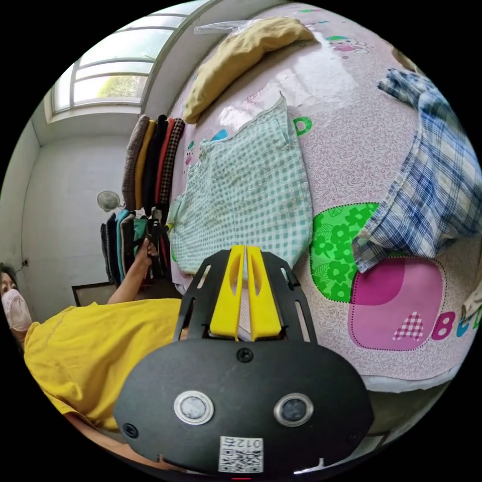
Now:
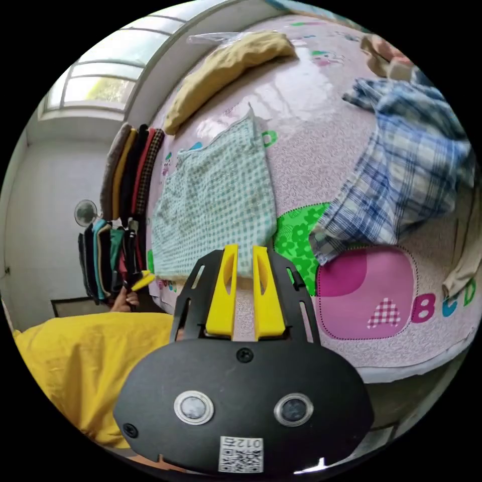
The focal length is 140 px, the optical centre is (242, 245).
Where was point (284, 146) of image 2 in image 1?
[322, 134]
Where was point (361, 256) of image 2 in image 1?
[400, 266]
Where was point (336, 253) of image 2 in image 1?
[376, 261]
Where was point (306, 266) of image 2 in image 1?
[344, 271]
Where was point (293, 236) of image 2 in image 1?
[333, 237]
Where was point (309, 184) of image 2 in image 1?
[351, 179]
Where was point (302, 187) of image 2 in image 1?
[344, 182]
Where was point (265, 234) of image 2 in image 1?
[301, 237]
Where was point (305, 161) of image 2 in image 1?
[346, 154]
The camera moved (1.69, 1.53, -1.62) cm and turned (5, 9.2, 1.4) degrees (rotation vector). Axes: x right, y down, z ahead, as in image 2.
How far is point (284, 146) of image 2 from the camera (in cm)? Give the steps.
Match in image 1: (322, 134)
Lens distortion: too large to triangulate
Depth by eye ≈ 20.1 cm
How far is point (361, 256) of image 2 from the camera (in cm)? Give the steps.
Match in image 1: (400, 266)
Lens distortion: too large to triangulate
Depth by eye ≈ 13.8 cm
